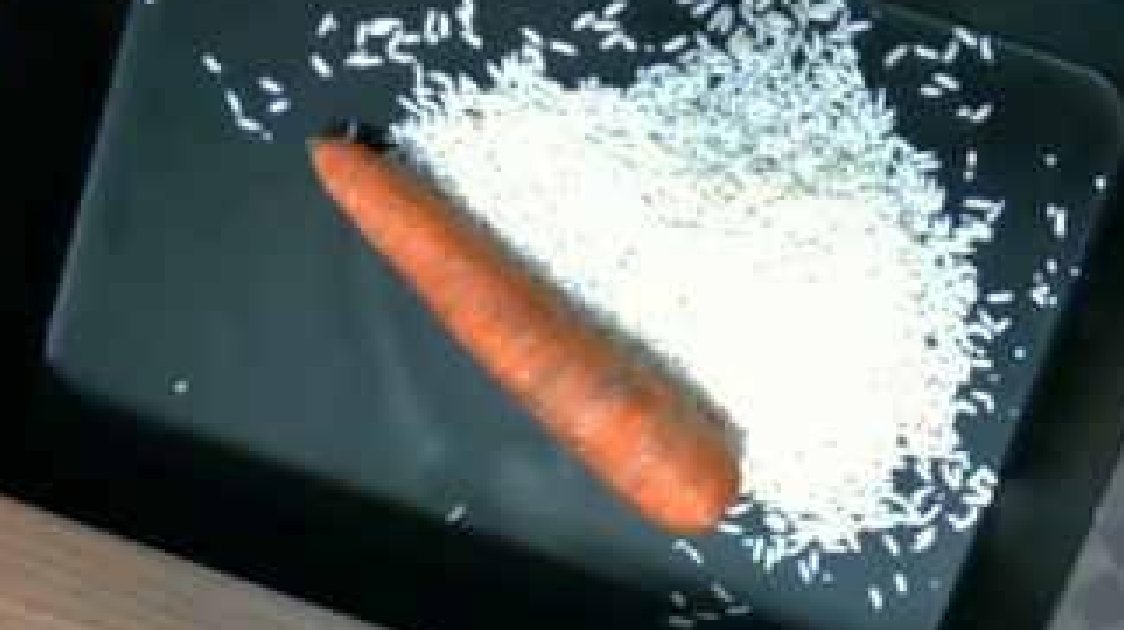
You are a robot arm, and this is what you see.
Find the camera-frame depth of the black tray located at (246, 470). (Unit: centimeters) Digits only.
30.4
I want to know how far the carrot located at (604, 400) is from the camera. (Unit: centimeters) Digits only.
26.6
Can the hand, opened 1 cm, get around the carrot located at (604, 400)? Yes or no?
no
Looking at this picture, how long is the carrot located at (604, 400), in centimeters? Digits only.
13.2
